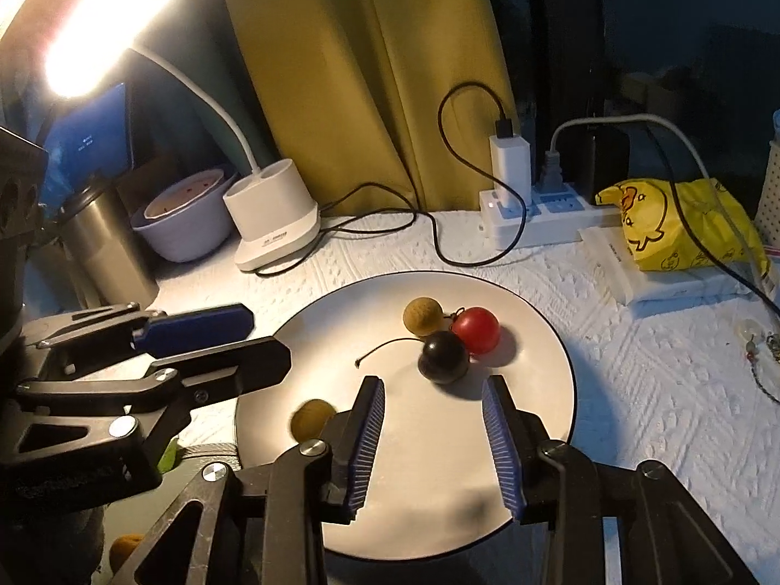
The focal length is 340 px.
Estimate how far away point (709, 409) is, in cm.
14.0
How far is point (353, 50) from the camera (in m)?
0.228
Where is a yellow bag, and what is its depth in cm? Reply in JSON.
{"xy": [657, 238], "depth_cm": 19.2}
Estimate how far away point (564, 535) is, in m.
0.050
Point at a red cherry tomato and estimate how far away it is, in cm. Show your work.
Location: (478, 327)
Endpoints: (462, 311), (493, 347)
Apparent size = √((493 - 462)² + (347 - 311)²) = 48 px
Real size ≈ 2.7 cm
Depth = focal length · real size / apparent size = 340 · 2.7 / 48 = 19.1 cm
